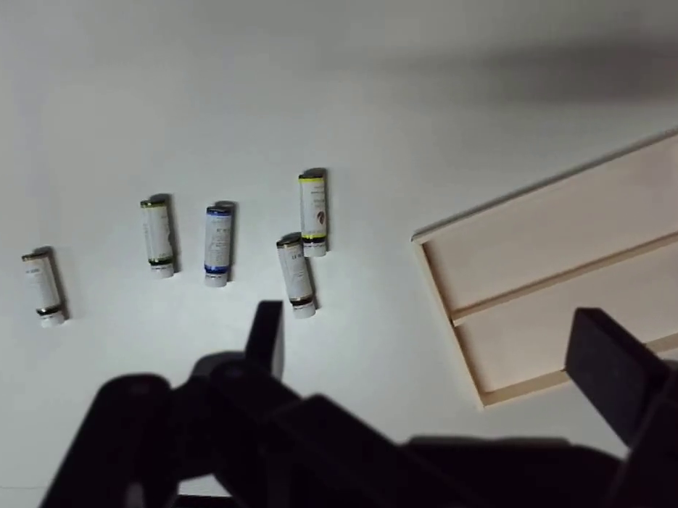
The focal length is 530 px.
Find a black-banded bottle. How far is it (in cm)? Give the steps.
Position in the image: (296, 274)
Edge pixels: (288, 234), (306, 318)
Size in pixels = √((306 - 288)² + (318 - 234)²) = 86 px
Actual size ≈ 8.7 cm
Depth = focal length · actual size / size in pixels = 530 · 8.7 / 86 = 53.6 cm
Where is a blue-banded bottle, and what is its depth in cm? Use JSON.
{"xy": [217, 243], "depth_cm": 51.1}
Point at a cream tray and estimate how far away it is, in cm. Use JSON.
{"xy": [588, 271], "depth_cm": 49.5}
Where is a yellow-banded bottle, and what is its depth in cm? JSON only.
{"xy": [312, 211], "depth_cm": 49.8}
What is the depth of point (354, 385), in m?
0.55
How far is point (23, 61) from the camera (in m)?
0.52
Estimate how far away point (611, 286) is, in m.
0.50
